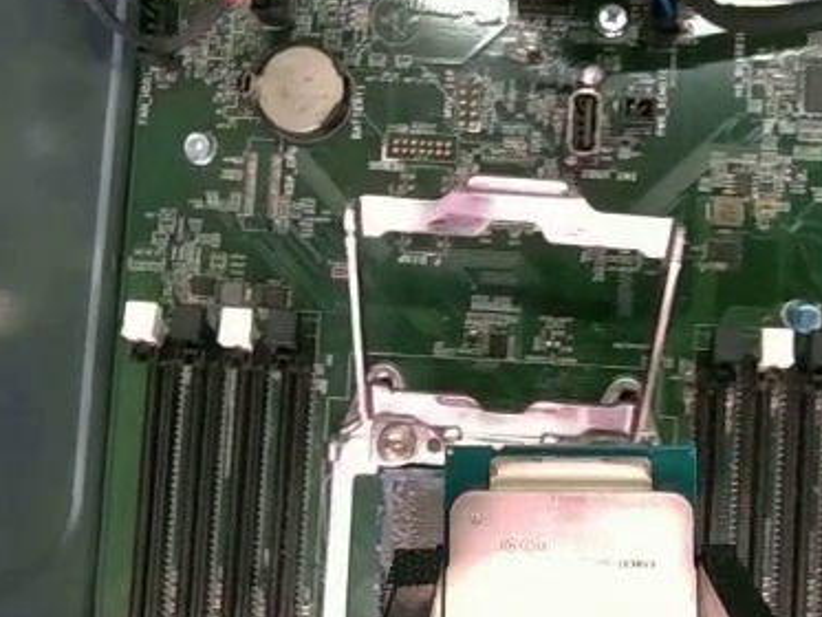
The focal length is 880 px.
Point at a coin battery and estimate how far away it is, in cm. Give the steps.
Location: (300, 87)
Opposite edges: (267, 57), (337, 127)
Apparent size = √((337 - 267)² + (127 - 57)²) = 99 px
True size ≈ 2.3 cm
Depth = focal length · true size / apparent size = 880 · 2.3 / 99 = 20.4 cm
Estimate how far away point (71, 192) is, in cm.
18.5
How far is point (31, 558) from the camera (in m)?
0.175
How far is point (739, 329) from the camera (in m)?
0.185
